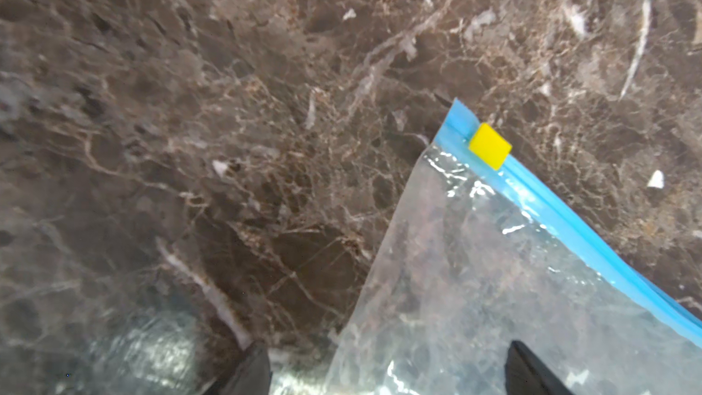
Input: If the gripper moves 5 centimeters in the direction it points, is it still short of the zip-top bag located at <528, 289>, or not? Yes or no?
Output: No
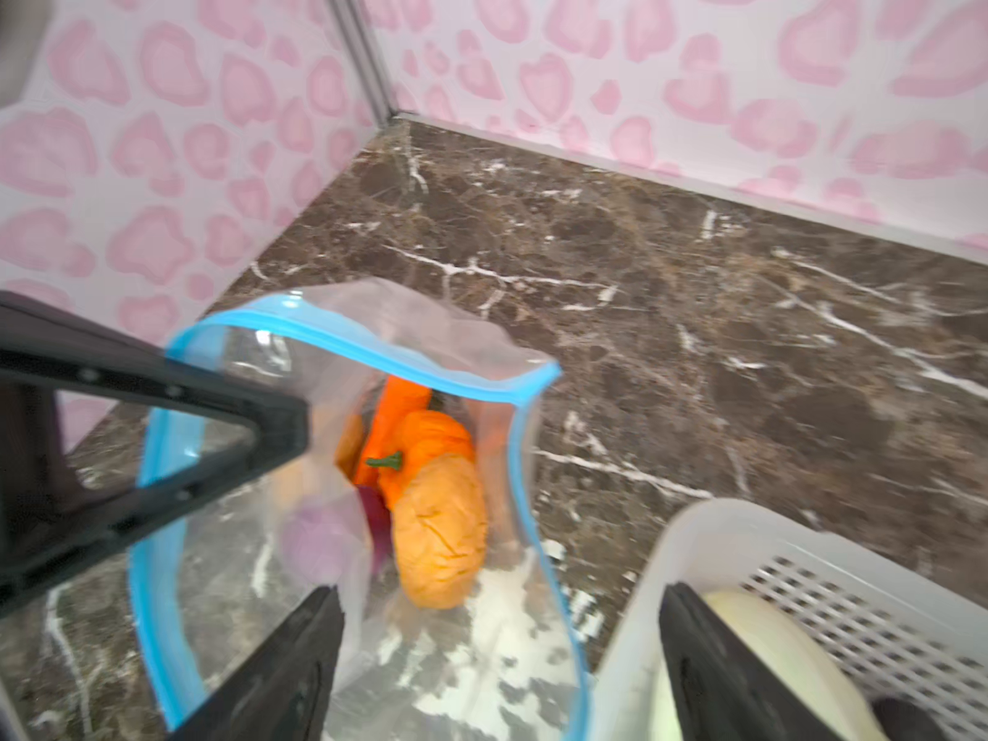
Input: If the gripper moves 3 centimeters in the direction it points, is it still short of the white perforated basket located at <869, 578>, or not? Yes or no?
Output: Yes
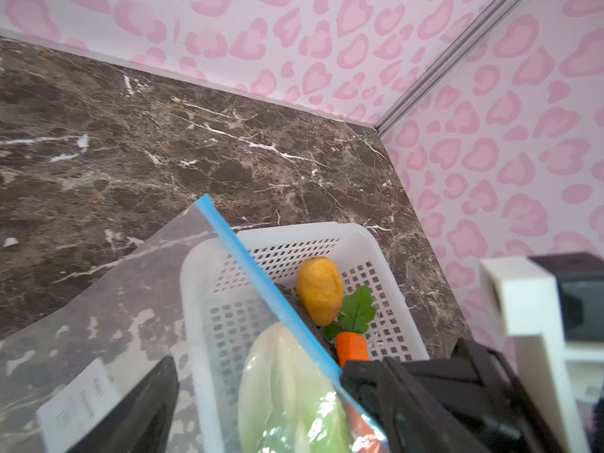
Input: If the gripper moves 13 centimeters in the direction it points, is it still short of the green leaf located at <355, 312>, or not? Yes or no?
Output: Yes
